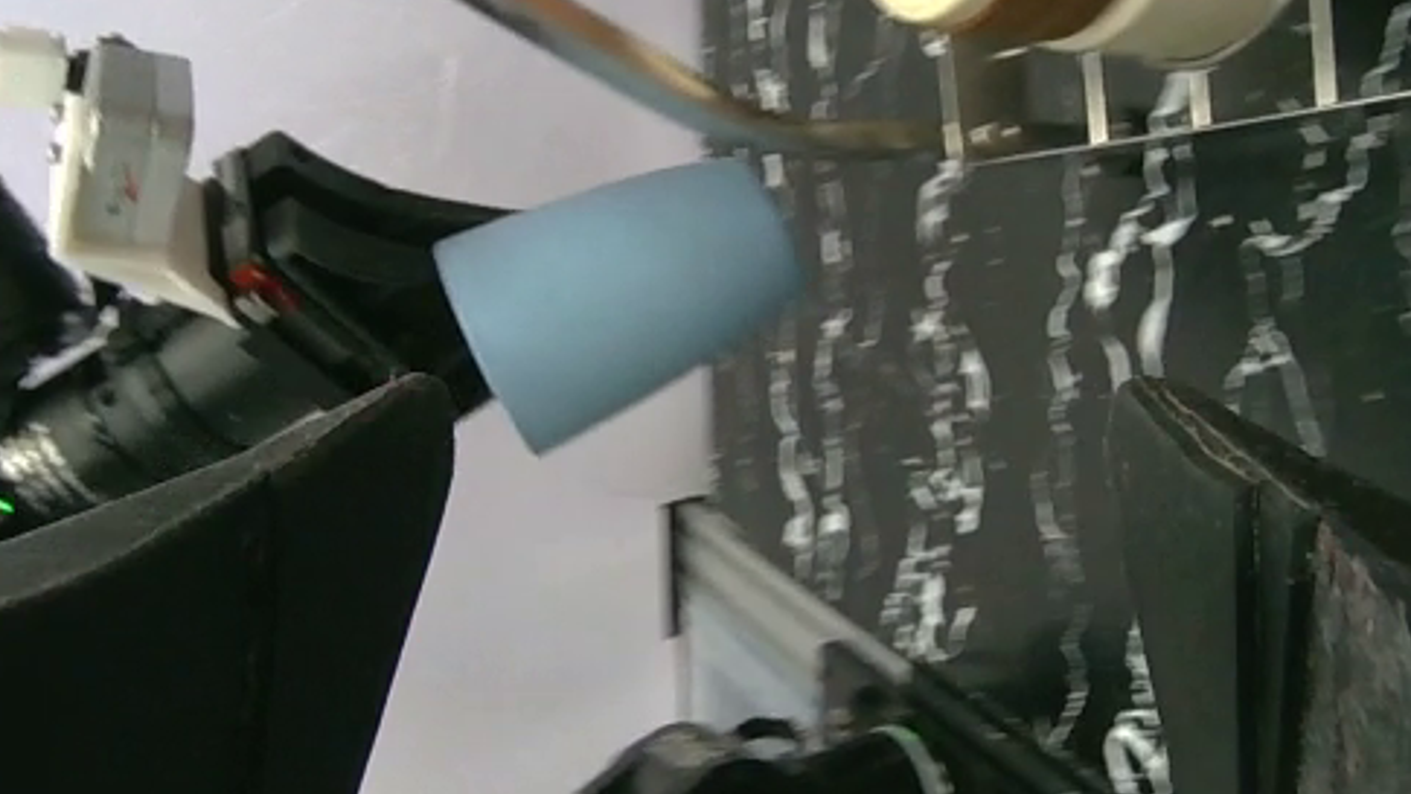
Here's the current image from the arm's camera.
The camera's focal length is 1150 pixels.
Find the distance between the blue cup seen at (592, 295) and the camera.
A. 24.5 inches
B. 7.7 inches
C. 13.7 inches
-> C
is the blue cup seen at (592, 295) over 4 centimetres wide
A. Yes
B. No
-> A
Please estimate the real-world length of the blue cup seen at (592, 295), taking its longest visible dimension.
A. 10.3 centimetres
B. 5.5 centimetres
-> A
